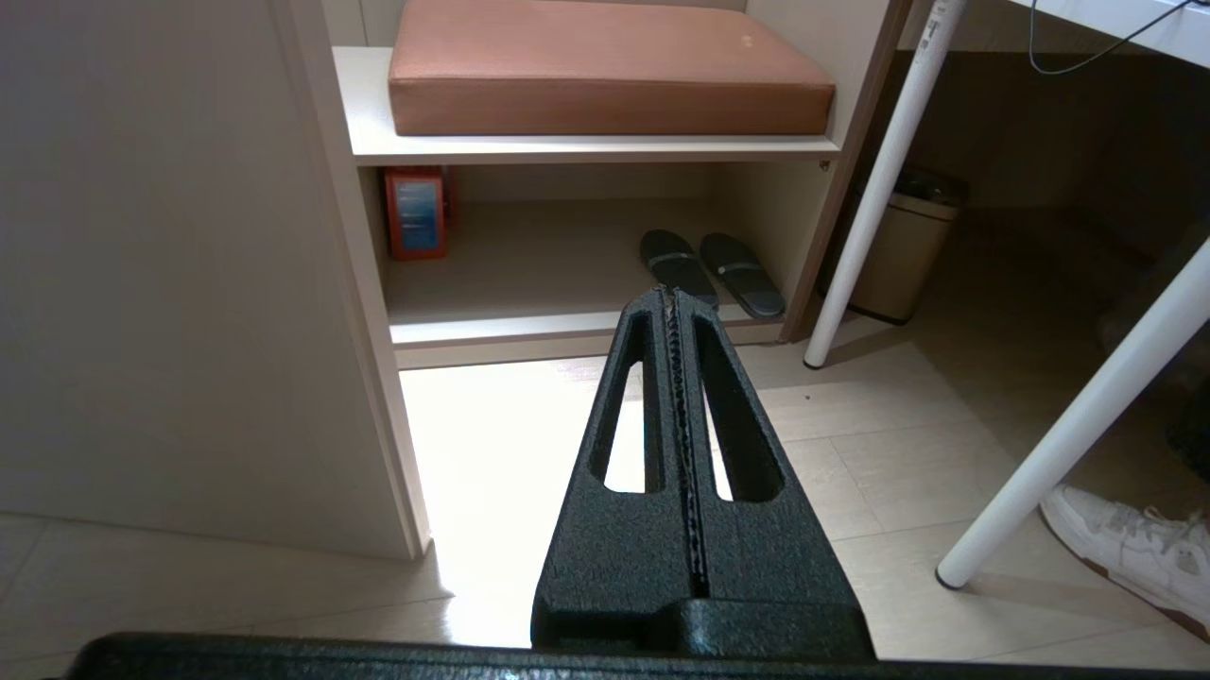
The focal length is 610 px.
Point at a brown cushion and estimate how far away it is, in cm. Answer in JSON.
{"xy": [510, 67], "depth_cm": 90.0}
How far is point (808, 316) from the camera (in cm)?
132.2
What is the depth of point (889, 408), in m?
1.153
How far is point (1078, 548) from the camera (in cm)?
93.1
